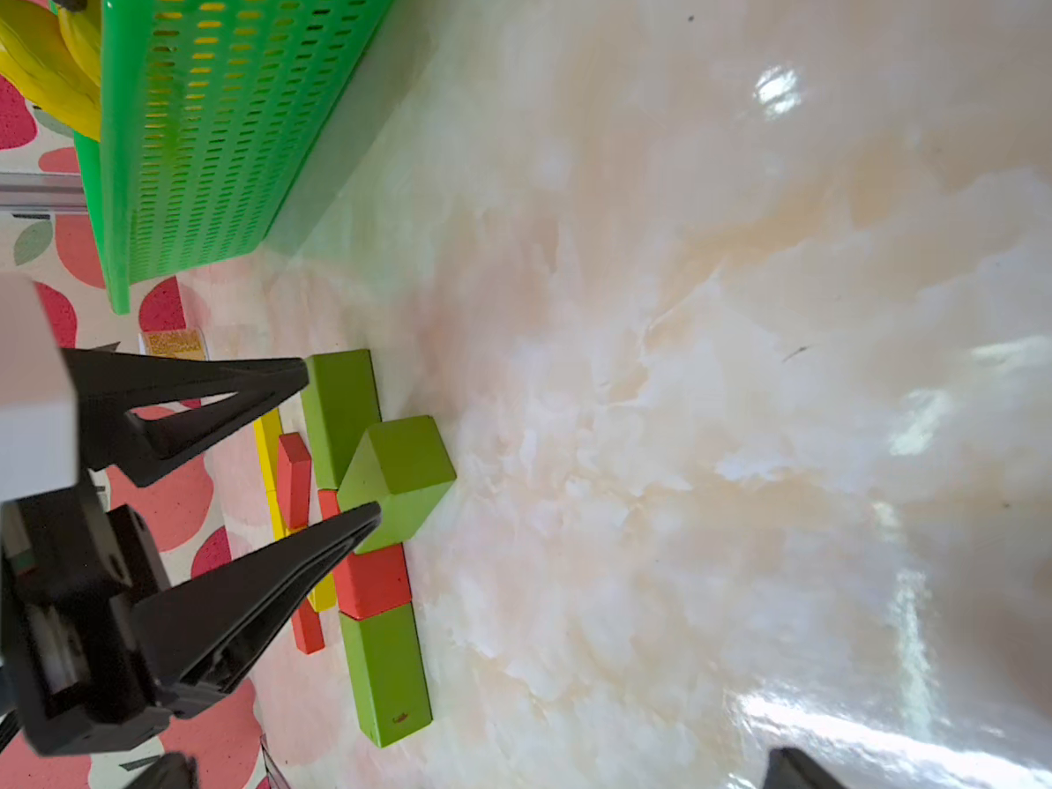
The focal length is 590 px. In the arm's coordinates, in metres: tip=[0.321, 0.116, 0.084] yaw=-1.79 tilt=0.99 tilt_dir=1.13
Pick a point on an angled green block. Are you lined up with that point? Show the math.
Angled green block: at (400, 480)
Going straight down, the gripper lands at: (761, 631)
Error right in the image ≈ -0.137 m
Error up in the image ≈ 0.000 m
Image right, in the arm's axes = (cos(yaw), sin(yaw)) = (cos(-1.79), sin(-1.79)) = (-0.217, -0.976)
Image up, in the arm's axes = (-sin(yaw), cos(yaw)) = (0.976, -0.217)
Move = error right * image right + error up * image up = -0.137 * (-0.217, -0.976) + 0.000 * (0.976, -0.217) = (0.030, 0.134) m
Goal = tip + move = (0.321, 0.116) + (0.030, 0.134) = (0.351, 0.250) m
Length of the move = sqrt(0.030^2 + 0.134^2) = 0.137 m
Lined up (within 0.02 m)? 0.137 >= 0.02, so no
